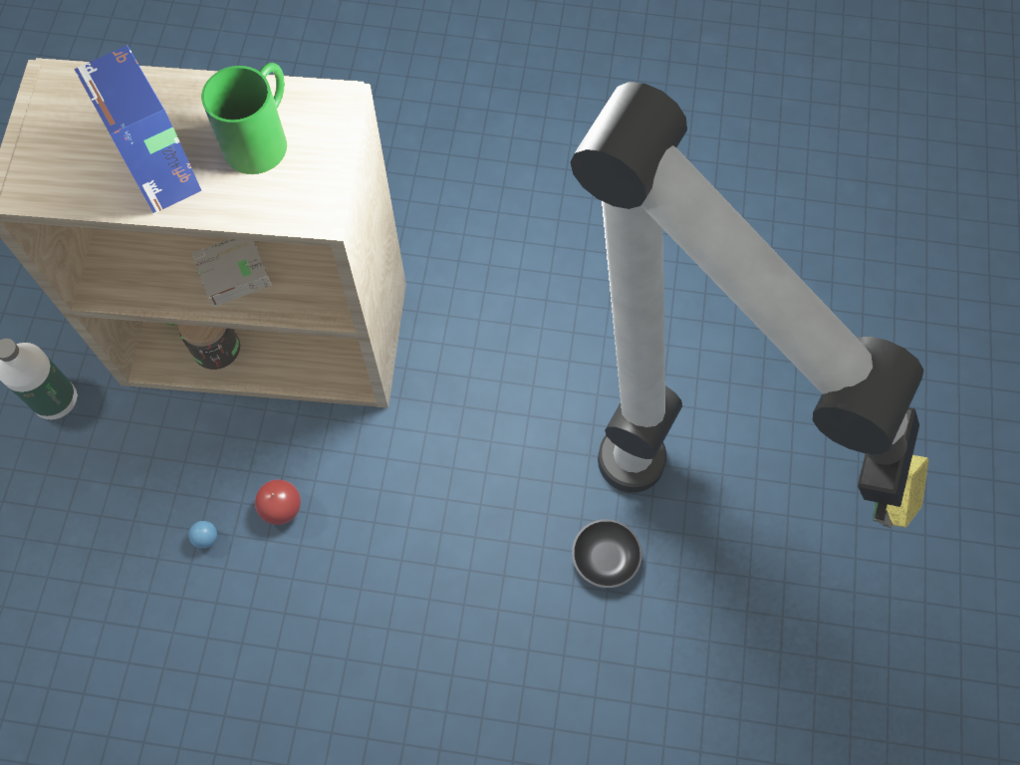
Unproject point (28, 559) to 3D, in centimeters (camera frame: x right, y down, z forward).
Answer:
(-70.2, 25.8, 164.0)

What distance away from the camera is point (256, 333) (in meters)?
1.765

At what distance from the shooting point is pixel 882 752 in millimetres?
1533

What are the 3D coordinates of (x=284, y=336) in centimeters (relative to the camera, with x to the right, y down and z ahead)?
(-35.4, -7.3, 176.3)

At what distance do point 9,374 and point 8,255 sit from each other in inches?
13.09

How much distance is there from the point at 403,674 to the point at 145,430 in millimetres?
547

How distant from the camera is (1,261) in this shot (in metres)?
1.835

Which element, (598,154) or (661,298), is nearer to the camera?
(598,154)

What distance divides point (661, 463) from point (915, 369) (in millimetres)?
641

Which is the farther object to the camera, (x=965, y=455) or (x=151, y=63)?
(x=151, y=63)

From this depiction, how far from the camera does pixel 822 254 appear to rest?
183.8 cm

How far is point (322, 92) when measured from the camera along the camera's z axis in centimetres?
134.9

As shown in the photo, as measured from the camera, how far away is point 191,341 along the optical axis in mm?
1653

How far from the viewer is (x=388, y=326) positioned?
166.8cm

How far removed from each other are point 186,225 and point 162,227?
28 millimetres

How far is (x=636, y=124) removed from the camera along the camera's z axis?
0.987 m

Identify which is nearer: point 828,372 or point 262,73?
point 828,372
